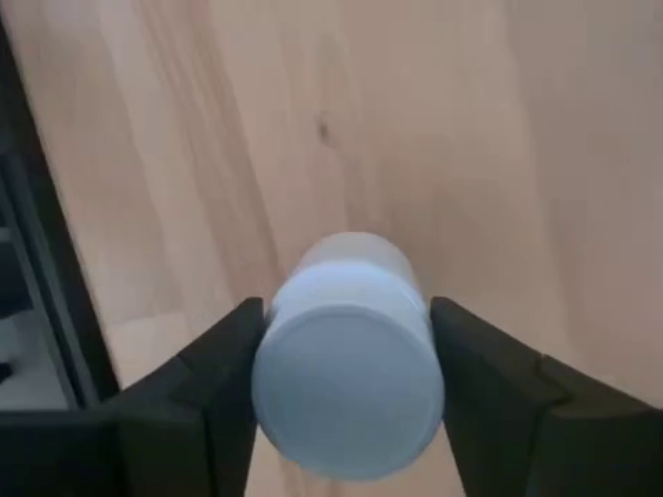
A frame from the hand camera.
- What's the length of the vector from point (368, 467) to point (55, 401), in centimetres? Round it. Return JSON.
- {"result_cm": 19}
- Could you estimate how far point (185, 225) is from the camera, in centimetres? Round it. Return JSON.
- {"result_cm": 18}
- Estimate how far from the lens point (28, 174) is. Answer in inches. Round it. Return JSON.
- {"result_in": 7}
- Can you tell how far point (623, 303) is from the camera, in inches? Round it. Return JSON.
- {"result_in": 6}
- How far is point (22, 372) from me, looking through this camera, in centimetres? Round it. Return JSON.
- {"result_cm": 21}
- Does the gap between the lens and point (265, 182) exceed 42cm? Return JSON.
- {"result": false}
